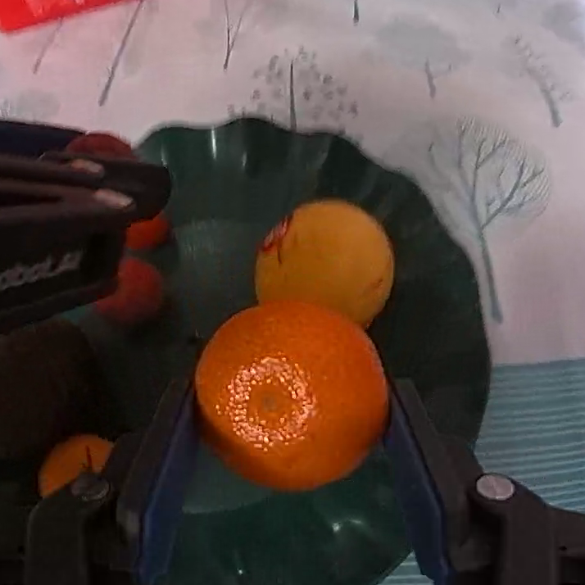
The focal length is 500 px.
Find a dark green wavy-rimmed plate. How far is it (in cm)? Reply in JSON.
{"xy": [453, 271], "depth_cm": 19.9}
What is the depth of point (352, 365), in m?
0.104
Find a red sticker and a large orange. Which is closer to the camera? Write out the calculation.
Red sticker: at (275, 231), depth ~ 19.3 cm
Large orange: at (293, 394), depth ~ 9.9 cm
Comparison: 9.9 < 19.3
Closer: large orange
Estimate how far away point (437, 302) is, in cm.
19.8
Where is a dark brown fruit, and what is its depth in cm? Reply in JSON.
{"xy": [23, 386], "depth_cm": 16.5}
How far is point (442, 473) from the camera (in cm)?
8.1
